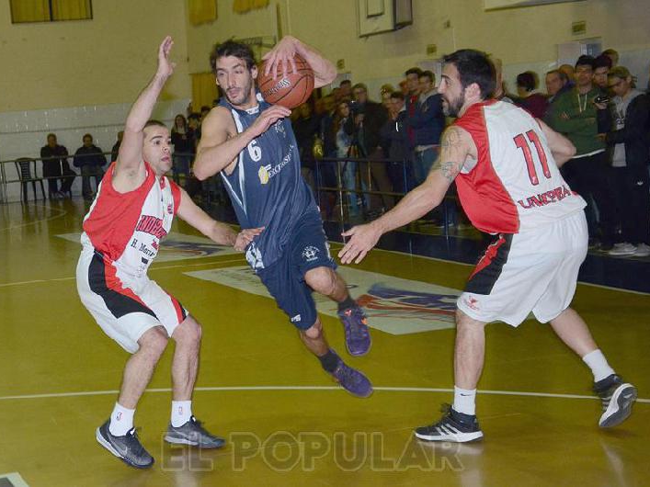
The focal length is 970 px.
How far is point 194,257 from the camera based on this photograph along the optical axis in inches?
481

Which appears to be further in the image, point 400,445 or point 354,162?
point 354,162

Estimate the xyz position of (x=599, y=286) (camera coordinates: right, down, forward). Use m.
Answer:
(2.48, 0.39, 8.75)

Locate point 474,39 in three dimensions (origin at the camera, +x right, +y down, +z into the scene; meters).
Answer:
(2.13, -2.90, 13.76)

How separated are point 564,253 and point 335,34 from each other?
13844 millimetres

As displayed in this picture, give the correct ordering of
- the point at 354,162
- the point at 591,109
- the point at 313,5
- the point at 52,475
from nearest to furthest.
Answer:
the point at 52,475, the point at 591,109, the point at 354,162, the point at 313,5

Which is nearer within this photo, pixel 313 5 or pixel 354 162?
pixel 354 162

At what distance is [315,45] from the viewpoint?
61.6 ft

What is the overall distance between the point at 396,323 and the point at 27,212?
14242 millimetres

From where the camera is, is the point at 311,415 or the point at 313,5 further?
the point at 313,5

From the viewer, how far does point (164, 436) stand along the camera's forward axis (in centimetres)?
519

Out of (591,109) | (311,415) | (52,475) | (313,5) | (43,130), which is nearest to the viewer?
(52,475)

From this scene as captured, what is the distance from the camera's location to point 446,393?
19.1 feet

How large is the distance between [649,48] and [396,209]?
24.0 ft

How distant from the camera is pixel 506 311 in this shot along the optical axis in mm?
4795

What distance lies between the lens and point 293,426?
5268mm

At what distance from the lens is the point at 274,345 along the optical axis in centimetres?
732

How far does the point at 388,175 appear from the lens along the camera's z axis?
1314 cm

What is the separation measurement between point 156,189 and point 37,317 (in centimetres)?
447

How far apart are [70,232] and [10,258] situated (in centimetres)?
286

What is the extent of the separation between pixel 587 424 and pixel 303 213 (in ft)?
6.21

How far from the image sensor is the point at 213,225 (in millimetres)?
5240

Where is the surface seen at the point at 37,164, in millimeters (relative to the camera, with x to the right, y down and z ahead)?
(-7570, -2092, 25309)
